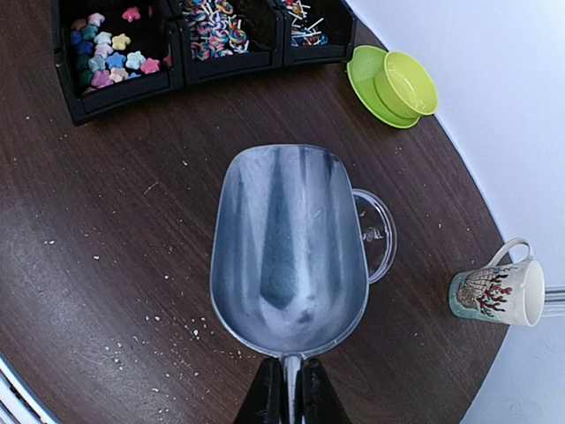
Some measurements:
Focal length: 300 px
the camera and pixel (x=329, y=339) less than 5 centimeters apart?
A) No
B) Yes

A) No

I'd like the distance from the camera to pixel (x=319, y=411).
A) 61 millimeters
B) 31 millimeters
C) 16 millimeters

A) 61 millimeters

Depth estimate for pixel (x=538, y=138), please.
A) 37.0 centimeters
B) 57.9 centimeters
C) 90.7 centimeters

A) 37.0 centimeters

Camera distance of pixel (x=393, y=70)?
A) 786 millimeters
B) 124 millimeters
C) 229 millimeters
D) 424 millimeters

D) 424 millimeters

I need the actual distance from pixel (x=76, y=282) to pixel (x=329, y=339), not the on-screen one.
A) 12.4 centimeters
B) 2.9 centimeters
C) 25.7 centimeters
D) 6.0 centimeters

C) 25.7 centimeters

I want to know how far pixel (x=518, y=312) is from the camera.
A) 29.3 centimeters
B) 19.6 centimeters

A) 29.3 centimeters

